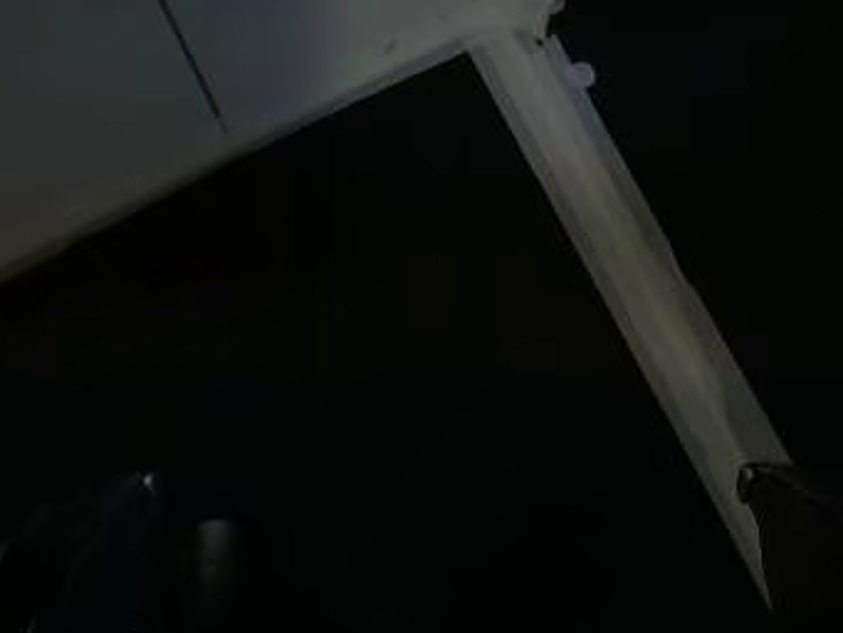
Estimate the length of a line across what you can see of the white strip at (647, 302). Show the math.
Real span ~ 5.7 cm
Opposite edges: (616, 319), (686, 282)
Span in the image = sqrt((686 - 616)**2 + (319 - 282)**2) = 79 px
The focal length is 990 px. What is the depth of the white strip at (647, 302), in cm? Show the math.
Depth = focal length * real span / span in the image = 990 * 5.7 / 79 = 71.4 cm
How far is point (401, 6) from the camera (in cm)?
70.4
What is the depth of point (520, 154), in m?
0.70
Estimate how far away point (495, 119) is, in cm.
70.3
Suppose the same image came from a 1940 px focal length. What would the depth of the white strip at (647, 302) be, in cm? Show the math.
Depth = focal length * real span / span in the image = 1940 * 5.7 / 79 = 140.0 cm
